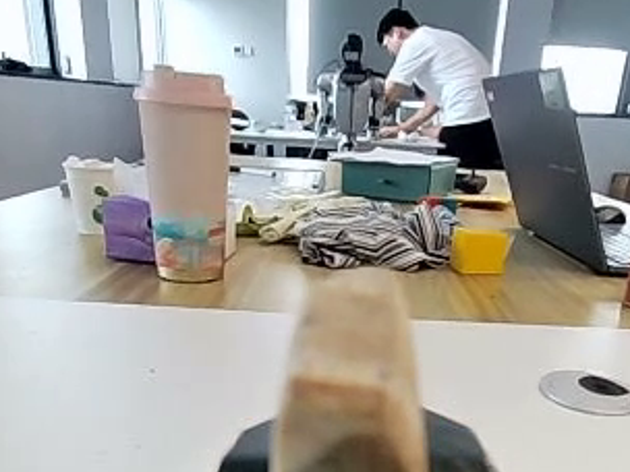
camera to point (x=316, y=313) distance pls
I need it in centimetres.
approximately 7.1 cm
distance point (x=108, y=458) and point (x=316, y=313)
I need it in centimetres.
approximately 19.8 cm
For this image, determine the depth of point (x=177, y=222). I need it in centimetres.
approximately 56.3 cm
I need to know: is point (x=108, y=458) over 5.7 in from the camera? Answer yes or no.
yes
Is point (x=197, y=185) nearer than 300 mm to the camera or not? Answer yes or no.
no
